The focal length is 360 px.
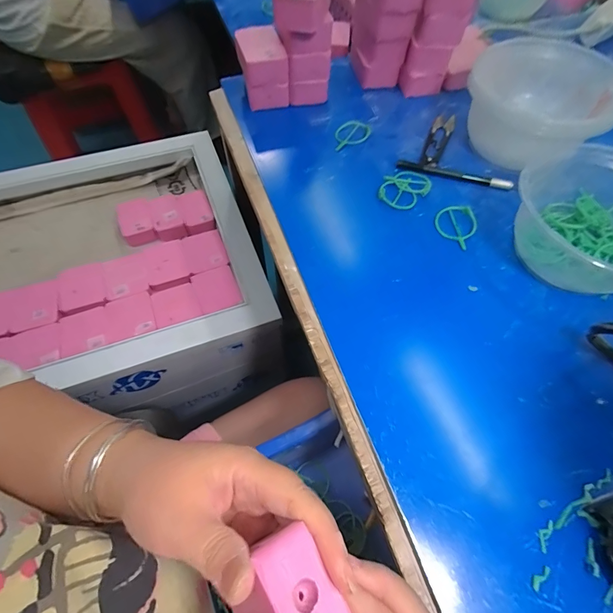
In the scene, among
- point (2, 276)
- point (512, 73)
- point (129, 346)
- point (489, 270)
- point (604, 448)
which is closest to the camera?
point (604, 448)

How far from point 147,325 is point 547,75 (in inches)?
20.59

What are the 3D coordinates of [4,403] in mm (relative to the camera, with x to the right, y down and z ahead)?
(-202, 65, 242)

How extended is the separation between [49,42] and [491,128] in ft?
3.557

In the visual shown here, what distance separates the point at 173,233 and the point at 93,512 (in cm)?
42.3

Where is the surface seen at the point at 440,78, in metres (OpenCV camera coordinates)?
(0.157, -0.266, 0.424)

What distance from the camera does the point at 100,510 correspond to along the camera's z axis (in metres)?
0.209

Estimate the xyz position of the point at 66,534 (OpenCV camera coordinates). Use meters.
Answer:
(-0.132, 0.125, 0.200)

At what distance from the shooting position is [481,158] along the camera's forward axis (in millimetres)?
387

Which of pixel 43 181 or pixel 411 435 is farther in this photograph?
pixel 43 181

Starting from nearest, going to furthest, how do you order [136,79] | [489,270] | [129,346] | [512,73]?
[489,270], [512,73], [129,346], [136,79]

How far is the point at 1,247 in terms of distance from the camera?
1.837 feet

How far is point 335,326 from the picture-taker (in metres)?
0.282

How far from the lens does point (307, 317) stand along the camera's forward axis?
287 millimetres

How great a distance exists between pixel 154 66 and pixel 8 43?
13.50 inches

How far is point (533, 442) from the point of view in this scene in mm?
240

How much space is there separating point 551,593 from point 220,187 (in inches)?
22.62

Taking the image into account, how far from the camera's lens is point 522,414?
249mm

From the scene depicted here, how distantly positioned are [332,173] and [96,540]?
0.345 meters

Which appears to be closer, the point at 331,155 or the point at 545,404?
the point at 545,404

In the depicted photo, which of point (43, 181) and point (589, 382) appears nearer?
point (589, 382)

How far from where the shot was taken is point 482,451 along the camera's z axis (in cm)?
23.6

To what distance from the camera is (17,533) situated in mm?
180
